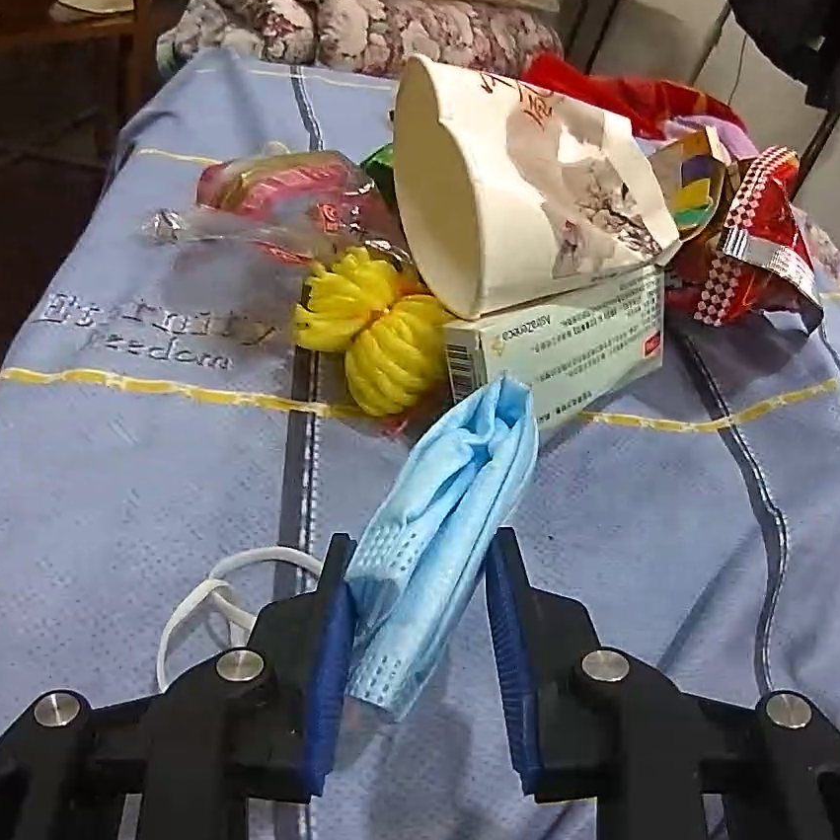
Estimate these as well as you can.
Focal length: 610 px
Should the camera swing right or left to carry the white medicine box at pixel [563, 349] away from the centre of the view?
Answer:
left
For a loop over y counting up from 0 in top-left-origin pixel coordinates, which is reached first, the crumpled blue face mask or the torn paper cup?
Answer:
the torn paper cup
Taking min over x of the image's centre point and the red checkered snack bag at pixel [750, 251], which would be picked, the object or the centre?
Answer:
the centre
